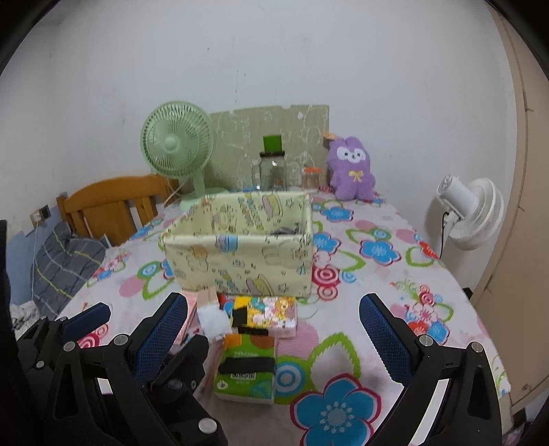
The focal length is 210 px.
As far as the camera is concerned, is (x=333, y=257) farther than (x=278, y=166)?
No

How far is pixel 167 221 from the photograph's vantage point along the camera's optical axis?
1.808 feet

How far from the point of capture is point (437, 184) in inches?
25.55

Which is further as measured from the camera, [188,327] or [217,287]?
[217,287]

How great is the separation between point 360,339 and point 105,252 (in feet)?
3.453

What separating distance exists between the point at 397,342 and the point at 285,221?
315 millimetres

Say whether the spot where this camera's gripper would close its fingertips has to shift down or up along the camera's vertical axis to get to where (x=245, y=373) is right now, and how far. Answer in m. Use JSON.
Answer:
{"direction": "down", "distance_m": 0.091}

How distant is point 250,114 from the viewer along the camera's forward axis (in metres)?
0.614

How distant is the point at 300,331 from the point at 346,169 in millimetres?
478

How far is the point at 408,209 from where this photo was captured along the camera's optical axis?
71.8cm

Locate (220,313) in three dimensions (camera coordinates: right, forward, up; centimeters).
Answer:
(-6.4, 24.0, -9.5)

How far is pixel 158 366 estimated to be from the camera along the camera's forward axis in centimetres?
7.0

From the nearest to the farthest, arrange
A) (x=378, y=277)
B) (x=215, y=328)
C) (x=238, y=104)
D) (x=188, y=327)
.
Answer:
1. (x=215, y=328)
2. (x=188, y=327)
3. (x=378, y=277)
4. (x=238, y=104)

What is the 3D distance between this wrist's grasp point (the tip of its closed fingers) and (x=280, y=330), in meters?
0.105

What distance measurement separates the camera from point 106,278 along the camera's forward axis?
328 mm

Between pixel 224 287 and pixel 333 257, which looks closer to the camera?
pixel 224 287

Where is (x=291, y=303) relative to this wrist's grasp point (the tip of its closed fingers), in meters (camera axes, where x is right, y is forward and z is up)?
(0.020, 0.110, -0.044)

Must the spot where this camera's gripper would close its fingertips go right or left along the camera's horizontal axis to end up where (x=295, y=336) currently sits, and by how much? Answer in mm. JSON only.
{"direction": "right", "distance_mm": 25}

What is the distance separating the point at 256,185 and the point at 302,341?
605mm

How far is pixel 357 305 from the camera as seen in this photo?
0.254m

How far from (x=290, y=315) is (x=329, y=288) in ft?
0.297

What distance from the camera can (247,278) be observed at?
264mm

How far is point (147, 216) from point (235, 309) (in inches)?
30.08

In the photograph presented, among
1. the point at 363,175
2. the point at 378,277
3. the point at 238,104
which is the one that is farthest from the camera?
the point at 238,104

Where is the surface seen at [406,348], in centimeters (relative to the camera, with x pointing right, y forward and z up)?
(5.2, 6.1, -4.4)

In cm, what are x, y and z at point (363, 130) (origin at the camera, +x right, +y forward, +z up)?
(30.7, 60.3, 35.2)

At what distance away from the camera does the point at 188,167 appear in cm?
51.0
